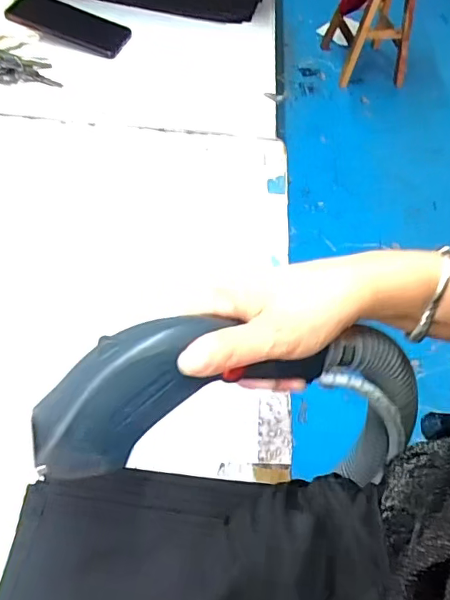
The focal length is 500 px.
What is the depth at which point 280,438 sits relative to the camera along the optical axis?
16.63 inches

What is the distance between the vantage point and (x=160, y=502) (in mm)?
364

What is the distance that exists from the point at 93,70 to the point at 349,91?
1.770 metres

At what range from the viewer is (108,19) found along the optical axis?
0.760 metres

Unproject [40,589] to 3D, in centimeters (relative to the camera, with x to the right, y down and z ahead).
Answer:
(-12.4, 19.4, 34.4)

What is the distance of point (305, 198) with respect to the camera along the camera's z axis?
5.928 ft

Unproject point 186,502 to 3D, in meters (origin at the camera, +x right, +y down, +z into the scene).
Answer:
(-0.028, 0.145, 0.364)

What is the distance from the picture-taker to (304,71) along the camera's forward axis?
235.5cm

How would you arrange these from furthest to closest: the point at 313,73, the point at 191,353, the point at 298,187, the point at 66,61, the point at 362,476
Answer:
the point at 313,73
the point at 298,187
the point at 66,61
the point at 362,476
the point at 191,353

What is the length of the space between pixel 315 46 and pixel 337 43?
115 mm

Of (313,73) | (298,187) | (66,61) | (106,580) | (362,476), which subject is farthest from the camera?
(313,73)

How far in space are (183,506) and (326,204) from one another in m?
1.618

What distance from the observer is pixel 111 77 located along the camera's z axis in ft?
2.363

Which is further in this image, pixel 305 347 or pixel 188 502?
pixel 188 502

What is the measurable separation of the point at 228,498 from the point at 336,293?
0.567ft

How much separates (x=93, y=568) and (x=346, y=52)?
265.1cm

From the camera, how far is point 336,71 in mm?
2422

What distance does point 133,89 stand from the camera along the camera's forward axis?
2.399ft

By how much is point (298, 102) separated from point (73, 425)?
2.117 meters

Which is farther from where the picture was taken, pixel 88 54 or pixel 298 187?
pixel 298 187

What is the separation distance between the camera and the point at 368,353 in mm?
353

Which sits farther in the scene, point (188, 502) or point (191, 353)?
point (188, 502)

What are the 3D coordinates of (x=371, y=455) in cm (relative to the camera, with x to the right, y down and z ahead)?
(12.1, 12.8, 41.4)
